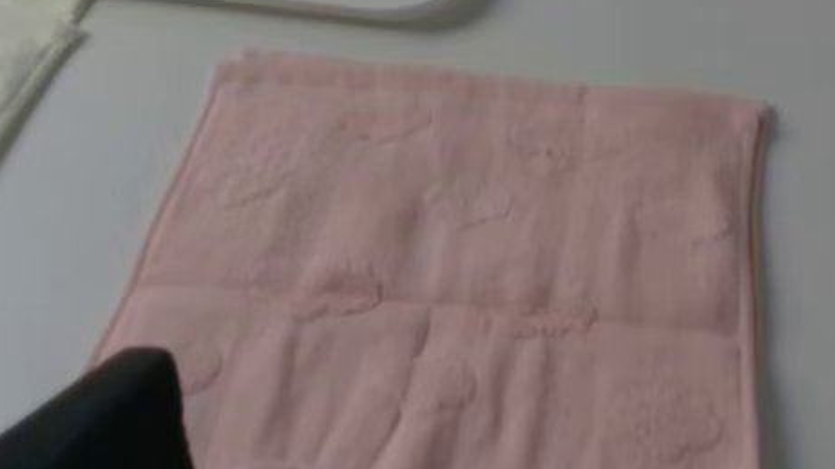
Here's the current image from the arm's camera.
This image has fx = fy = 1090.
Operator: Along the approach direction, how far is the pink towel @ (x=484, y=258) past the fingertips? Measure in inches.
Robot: Around 10.7 inches.
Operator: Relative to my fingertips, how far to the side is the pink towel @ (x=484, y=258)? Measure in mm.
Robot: Left by 37 millimeters.
